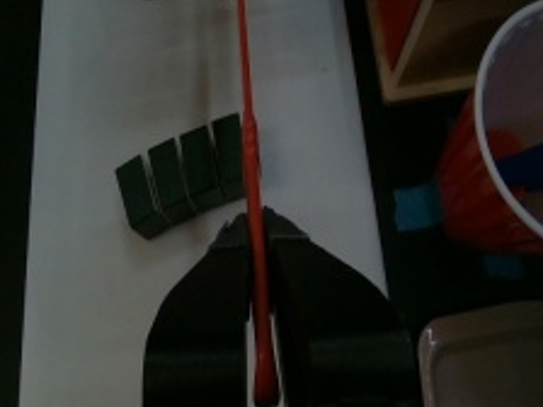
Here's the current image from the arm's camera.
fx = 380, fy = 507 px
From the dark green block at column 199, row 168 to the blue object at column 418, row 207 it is 16.3 cm.
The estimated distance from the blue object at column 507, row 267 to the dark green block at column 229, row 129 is 20.9 cm.
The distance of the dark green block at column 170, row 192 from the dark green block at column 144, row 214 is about 2.1 cm.
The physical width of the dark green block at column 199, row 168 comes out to 2.0 cm.
